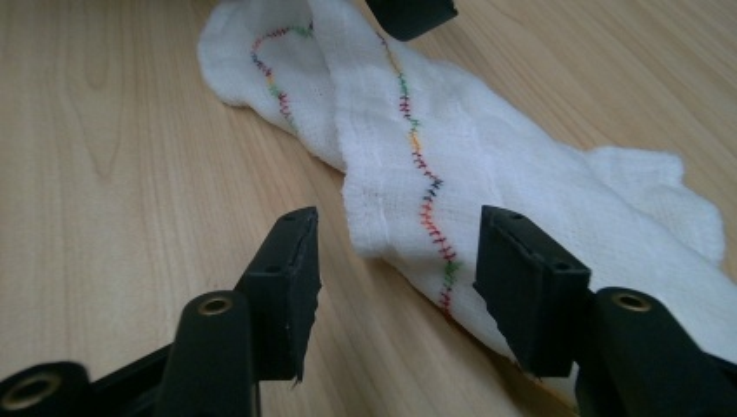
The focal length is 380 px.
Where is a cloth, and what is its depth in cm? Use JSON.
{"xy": [438, 152], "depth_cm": 12.8}
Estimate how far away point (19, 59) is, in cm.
16.1
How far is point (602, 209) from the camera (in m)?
0.115
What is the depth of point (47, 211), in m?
0.130
